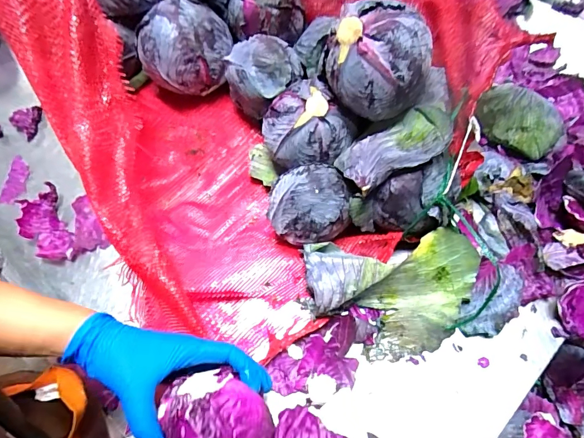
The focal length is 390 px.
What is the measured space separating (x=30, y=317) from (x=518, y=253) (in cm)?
57.2

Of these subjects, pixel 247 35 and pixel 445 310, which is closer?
pixel 445 310

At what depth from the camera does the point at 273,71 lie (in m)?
0.591

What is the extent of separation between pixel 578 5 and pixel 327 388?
827mm

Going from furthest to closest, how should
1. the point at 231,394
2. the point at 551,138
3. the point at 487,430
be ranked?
the point at 551,138
the point at 487,430
the point at 231,394

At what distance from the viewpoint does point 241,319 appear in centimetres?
53.9

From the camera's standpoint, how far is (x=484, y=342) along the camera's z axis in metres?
0.500

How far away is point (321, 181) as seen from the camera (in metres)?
0.498

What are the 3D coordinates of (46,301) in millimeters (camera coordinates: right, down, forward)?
(-229, 77, 368)

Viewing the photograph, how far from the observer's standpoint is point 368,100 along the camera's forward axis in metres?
0.483

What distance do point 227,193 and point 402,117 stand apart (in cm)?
28.8

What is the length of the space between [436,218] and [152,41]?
1.617 ft

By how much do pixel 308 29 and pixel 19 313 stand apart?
1.819 feet

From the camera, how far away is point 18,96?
76.7 centimetres

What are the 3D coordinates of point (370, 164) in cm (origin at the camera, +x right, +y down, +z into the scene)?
(10.1, -6.9, 49.6)

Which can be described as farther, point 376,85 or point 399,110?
point 399,110

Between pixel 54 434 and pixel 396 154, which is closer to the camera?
pixel 54 434

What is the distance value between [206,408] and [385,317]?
0.888ft

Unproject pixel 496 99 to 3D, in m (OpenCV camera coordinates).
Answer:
(0.312, -0.182, 0.589)

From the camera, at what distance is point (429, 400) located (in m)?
0.478

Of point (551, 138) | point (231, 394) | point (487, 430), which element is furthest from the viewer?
point (551, 138)

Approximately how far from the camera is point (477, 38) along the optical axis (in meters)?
0.486

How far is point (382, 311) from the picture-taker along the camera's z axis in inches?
20.57
